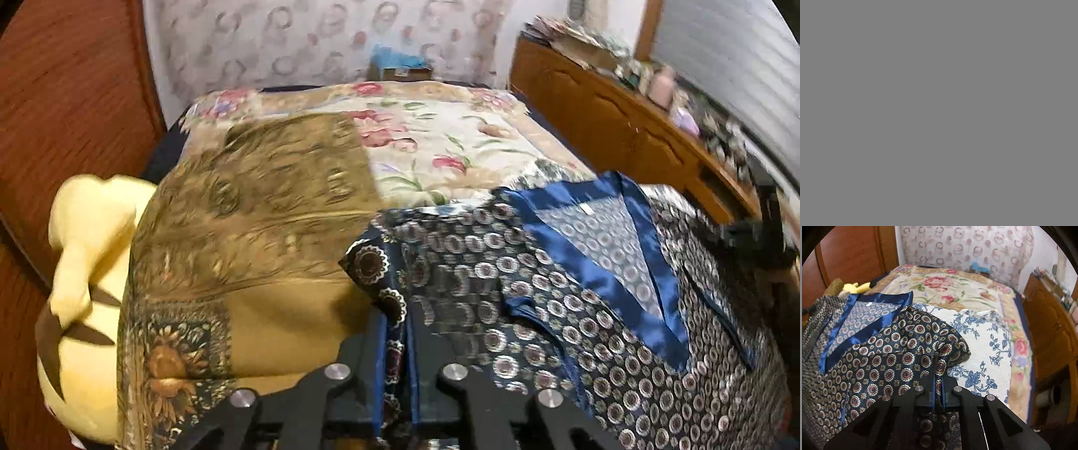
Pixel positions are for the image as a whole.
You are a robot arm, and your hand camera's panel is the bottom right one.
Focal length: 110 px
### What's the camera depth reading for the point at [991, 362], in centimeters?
13.5

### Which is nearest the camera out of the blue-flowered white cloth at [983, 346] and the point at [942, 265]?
blue-flowered white cloth at [983, 346]

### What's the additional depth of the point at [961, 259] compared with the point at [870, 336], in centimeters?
119.9

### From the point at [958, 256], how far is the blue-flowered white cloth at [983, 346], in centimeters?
186.0

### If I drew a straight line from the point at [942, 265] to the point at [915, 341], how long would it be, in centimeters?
196.0

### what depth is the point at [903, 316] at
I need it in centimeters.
16.4

